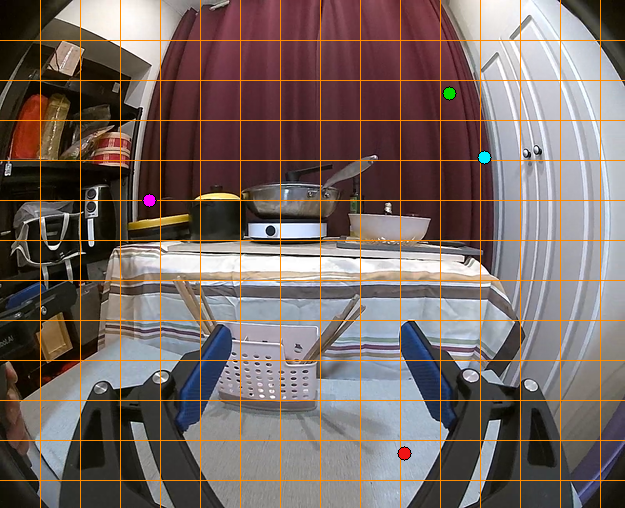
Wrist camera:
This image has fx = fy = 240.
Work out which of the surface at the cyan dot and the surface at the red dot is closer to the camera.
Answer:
surface at the red dot
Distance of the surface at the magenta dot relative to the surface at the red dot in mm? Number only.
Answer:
1440
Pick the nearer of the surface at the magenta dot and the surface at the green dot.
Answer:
surface at the green dot
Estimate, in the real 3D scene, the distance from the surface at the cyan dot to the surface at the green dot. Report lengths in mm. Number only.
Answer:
324
